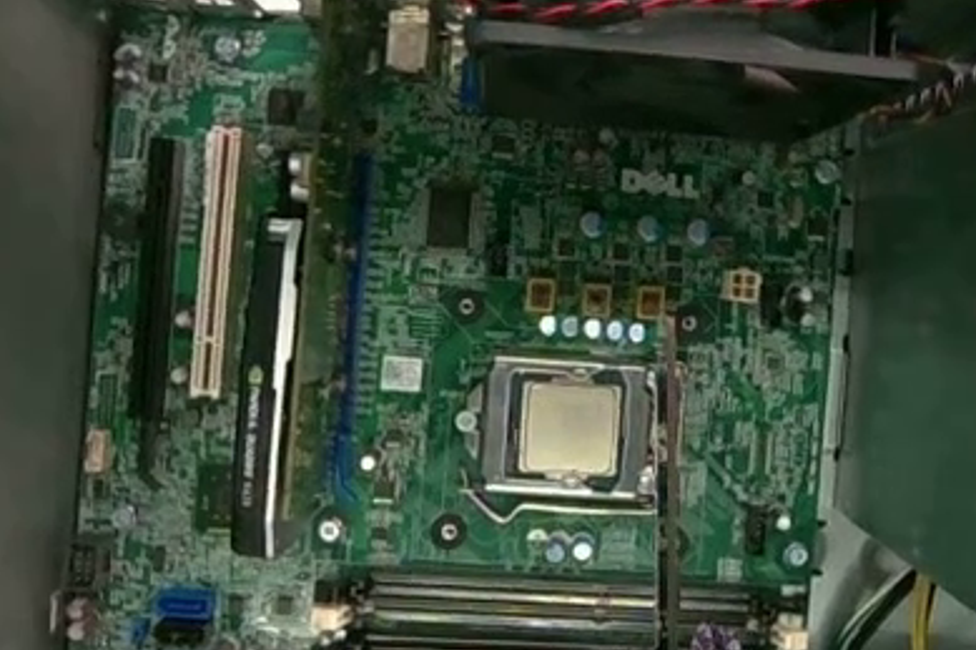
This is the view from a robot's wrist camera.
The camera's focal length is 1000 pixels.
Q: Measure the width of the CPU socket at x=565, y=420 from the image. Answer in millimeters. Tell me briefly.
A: The CPU socket at x=565, y=420 measures 56 millimeters across.
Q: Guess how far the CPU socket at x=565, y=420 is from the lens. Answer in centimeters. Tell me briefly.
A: The CPU socket at x=565, y=420 appears at a camera distance of 33 centimeters.
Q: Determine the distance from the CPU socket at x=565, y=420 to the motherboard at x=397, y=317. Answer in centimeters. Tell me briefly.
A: distance from the CPU socket at x=565, y=420 to the motherboard at x=397, y=317 is roughly 7 centimeters
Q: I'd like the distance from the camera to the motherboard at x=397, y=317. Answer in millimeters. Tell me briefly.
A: The range from the camera to the motherboard at x=397, y=317 is 330 millimeters.
